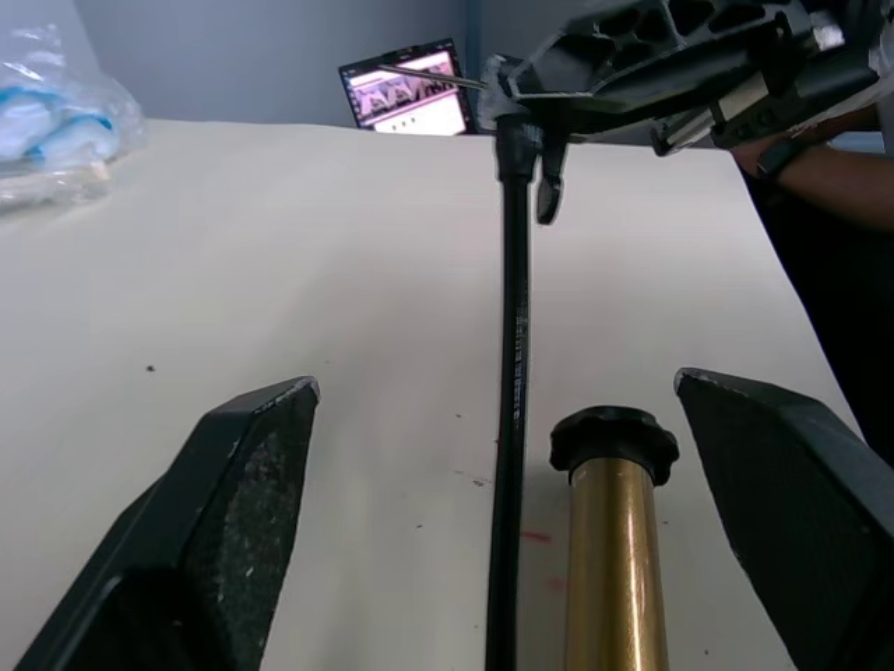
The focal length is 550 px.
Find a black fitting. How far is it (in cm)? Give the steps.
Location: (604, 432)
Opposite edges: (551, 435), (678, 451)
Apparent size = sqrt((678 - 551)^2 + (451 - 435)^2) = 128 px
Real size ≈ 4.2 cm
Distance = focal length * real size / apparent size = 550 * 4.2 / 128 = 18.0 cm
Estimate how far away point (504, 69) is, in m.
0.121
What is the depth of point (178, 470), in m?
0.065
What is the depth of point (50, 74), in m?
0.559
